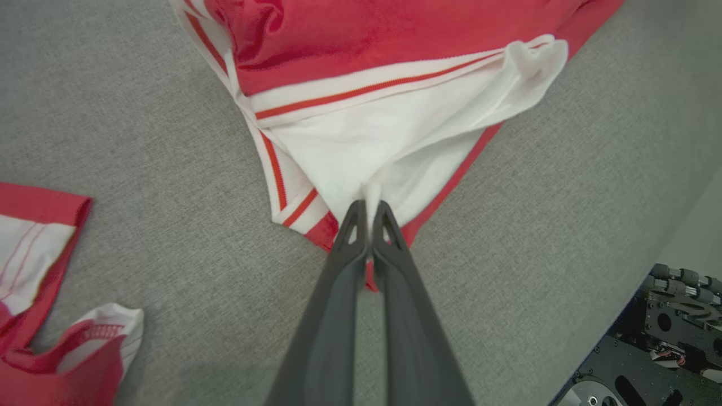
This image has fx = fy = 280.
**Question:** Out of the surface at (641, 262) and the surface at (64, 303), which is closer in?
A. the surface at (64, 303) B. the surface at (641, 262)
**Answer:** A

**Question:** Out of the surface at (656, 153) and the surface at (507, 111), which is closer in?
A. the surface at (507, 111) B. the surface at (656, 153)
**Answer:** A

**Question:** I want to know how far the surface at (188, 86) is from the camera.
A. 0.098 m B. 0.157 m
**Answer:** B

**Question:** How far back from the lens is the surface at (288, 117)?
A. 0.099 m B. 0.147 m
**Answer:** B

